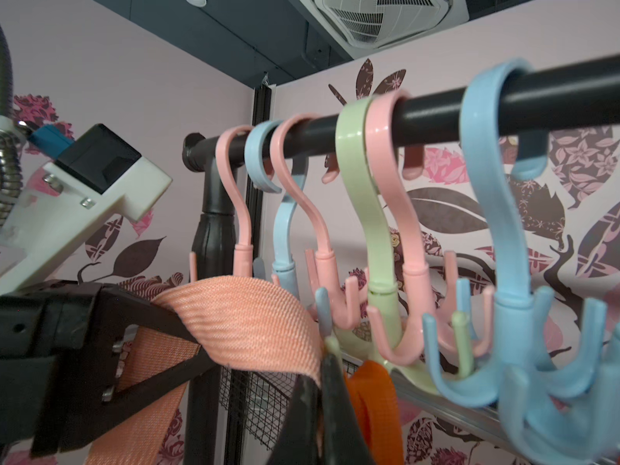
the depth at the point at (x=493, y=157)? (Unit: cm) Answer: That's 7.9 cm.
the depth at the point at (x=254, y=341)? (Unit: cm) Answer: Looks like 11.0 cm.
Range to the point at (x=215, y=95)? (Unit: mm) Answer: Roughly 557 mm.
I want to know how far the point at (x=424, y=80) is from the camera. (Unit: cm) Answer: It's about 41.3 cm away.
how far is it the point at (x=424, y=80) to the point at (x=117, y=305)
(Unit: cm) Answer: My estimate is 47.9 cm.
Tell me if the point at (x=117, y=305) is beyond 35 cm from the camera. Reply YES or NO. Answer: NO.
